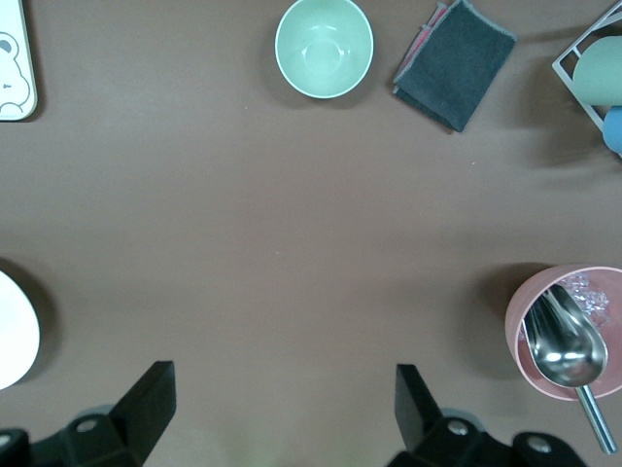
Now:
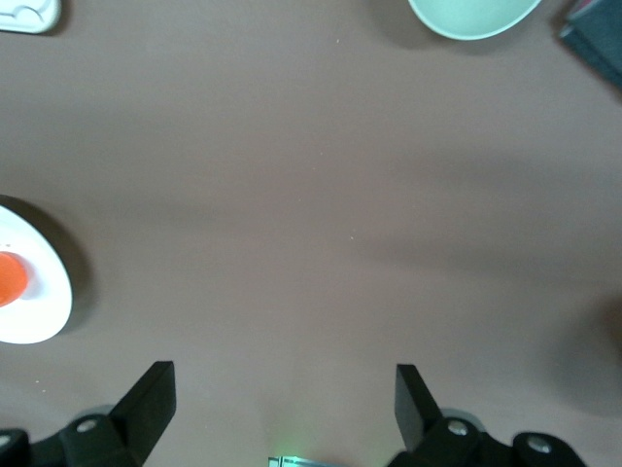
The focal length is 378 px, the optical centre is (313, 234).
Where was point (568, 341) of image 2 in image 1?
[462, 317]
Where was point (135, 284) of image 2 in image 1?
[98, 320]
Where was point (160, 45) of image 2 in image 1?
[115, 121]
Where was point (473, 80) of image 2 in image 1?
[344, 125]
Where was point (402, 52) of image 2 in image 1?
[292, 111]
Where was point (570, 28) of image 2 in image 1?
[397, 88]
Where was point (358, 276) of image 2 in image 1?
[287, 285]
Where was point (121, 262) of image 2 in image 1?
[86, 300]
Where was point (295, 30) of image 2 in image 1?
[215, 103]
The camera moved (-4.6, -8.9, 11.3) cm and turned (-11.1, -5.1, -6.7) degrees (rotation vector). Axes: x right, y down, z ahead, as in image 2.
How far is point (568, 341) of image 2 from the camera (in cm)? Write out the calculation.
Same point in image 1: (462, 317)
Lens distortion: small
Corrected for the turn = (462, 317) rotated by (11.1, 5.1, 6.7) degrees = (491, 263)
Parallax in y = 263 - 341 = -78 px
Pixels from centre = 263 - 234 = 29 px
Depth = (focal length * move down - pixels from centre * move ahead) / parallax = (378 * (-8.9) - 29 * 11.3) / (-78) = (-3364.2 - 327.7) / (-78) = -3691.9 / (-78) = 47.3 cm
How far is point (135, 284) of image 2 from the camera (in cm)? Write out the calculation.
Same point in image 1: (98, 320)
Lens distortion: small
Corrected for the turn = (98, 320) rotated by (11.1, 5.1, 6.7) degrees = (140, 221)
Parallax in y = 221 - 284 = -63 px
Pixels from centre = 221 - 234 = -13 px
Depth = (focal length * move down - pixels from centre * move ahead) / parallax = (378 * (-8.9) - (-13) * 11.3) / (-63) = (-3364.2 - (-146.9)) / (-63) = -3217.3 / (-63) = 51.1 cm
